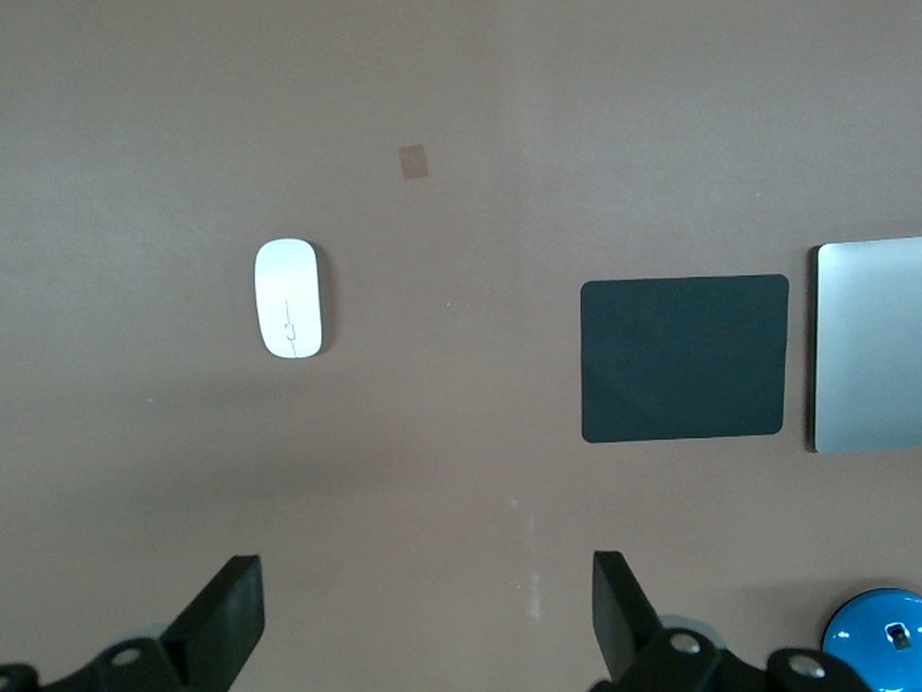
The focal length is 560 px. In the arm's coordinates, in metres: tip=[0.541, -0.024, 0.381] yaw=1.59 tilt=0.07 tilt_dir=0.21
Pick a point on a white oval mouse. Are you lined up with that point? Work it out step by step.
White oval mouse: at (285, 260)
Going straight down, the gripper lands at: (449, 353)
Gap right in the image ≈ -0.150 m
Gap up in the image ≈ 0.094 m
Image right, in the arm's axes = (cos(yaw), sin(yaw)) = (cos(1.59), sin(1.59)) = (-0.019, 1.000)
Image up, in the arm's axes = (-sin(yaw), cos(yaw)) = (-1.000, -0.019)
Move = gap right * image right + gap up * image up = -0.150 * (-0.019, 1.000) + 0.094 * (-1.000, -0.019) = (-0.091, -0.152) m
Target = tip + move = (0.541, -0.024) + (-0.091, -0.152) = (0.450, -0.176) m
Length of the move = sqrt((-0.091)^2 + (-0.152)^2) = 0.177 m
Lined up (within 0.02 m)? 0.177 >= 0.02, so no
